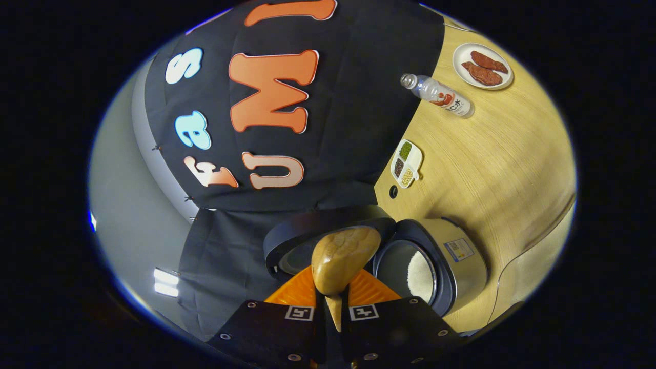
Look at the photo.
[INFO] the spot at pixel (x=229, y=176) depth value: 75.2 centimeters
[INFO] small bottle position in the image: (x=438, y=96)
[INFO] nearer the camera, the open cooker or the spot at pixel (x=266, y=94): The open cooker
